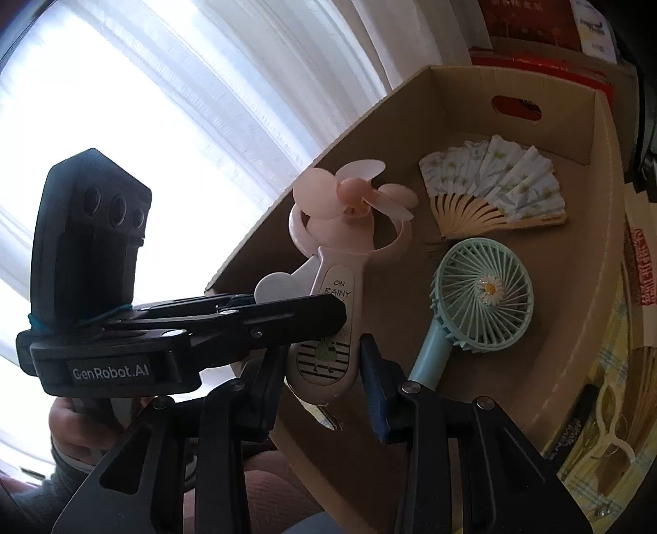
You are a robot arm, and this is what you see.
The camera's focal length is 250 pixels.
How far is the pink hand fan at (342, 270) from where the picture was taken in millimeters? 134 millimeters
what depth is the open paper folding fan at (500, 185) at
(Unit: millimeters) 199 millimeters
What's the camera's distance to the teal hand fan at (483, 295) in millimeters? 141 millimeters
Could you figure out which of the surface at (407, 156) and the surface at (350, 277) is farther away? The surface at (407, 156)
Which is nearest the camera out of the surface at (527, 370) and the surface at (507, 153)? The surface at (527, 370)
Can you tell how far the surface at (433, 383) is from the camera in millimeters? 151 millimeters
